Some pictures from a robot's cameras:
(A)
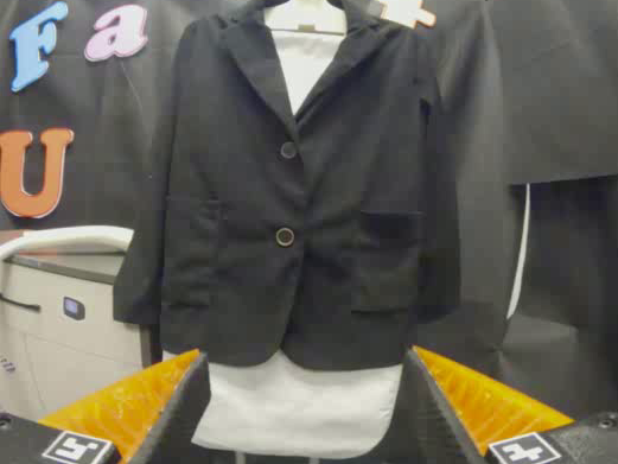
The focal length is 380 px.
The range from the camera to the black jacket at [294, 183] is 49.9cm.
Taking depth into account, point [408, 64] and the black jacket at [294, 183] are 28.5cm apart.
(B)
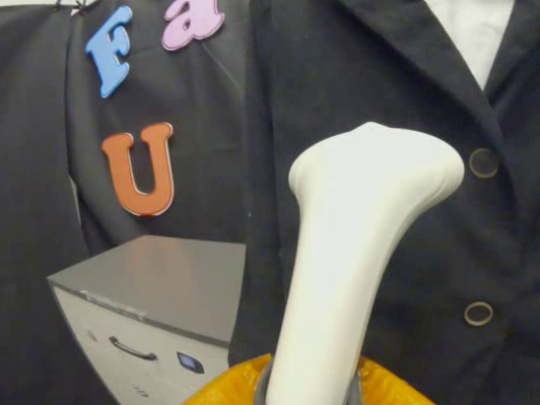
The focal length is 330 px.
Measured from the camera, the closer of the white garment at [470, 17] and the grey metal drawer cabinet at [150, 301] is the white garment.
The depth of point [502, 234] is 19.5cm.
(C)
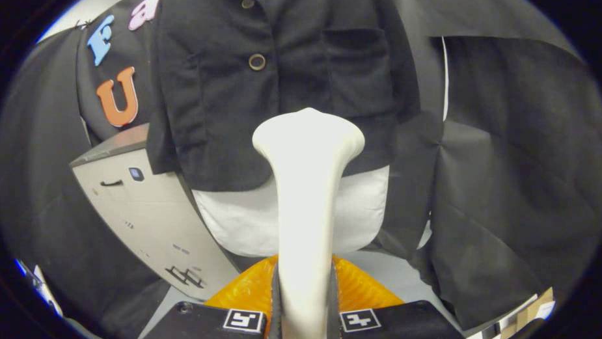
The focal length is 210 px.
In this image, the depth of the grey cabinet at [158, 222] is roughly 45.8cm.
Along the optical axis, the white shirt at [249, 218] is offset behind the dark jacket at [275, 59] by 11.7cm.
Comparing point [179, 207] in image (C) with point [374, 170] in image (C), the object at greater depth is point [179, 207] in image (C).
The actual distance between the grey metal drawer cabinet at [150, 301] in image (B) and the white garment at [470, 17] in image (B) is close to 55.8cm.
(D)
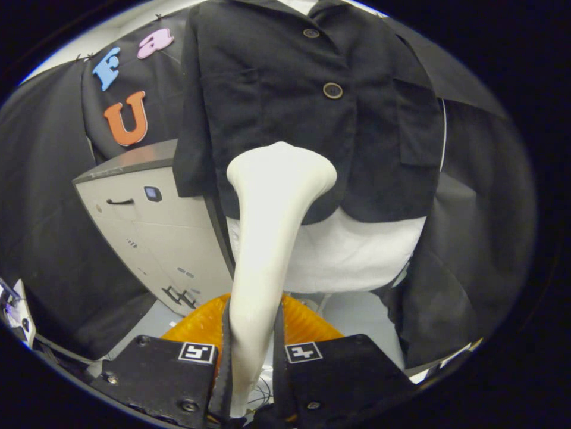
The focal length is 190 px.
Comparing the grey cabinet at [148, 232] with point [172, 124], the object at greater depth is point [172, 124].
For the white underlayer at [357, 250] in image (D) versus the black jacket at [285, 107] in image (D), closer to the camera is the black jacket.
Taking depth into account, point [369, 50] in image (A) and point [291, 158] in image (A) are 22.9cm apart.
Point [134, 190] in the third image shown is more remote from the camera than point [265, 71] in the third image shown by 14.8cm.
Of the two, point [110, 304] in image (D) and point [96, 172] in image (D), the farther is point [110, 304] in image (D).
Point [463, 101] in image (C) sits 56.2cm from the camera.
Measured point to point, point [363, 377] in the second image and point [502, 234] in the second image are 17.1cm apart.
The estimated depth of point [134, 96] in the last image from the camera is 50.5cm.
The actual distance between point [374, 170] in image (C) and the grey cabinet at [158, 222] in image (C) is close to 55.2cm.
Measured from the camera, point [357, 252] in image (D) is 31.9cm away.
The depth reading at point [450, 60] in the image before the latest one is 53.1cm.
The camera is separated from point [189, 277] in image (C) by 65.2cm.
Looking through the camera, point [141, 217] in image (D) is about 36.9cm away.
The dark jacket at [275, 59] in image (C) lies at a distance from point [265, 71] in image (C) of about 2.4cm.
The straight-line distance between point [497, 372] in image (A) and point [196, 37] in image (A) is 119.8cm.
